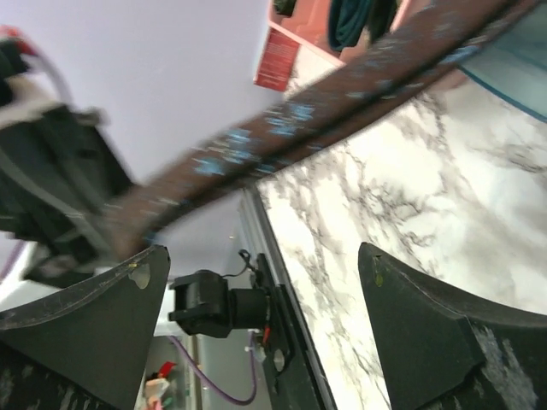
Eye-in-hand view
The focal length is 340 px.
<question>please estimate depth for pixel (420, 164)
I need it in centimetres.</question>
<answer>28.1 cm</answer>
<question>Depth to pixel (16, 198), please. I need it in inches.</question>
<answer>8.1 in</answer>
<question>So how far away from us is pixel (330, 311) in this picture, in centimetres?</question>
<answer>38.6 cm</answer>
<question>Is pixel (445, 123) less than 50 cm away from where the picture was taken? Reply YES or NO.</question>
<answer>YES</answer>
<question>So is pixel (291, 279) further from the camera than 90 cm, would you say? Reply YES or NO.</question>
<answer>NO</answer>
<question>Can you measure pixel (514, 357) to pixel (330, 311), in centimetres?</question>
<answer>34.8 cm</answer>
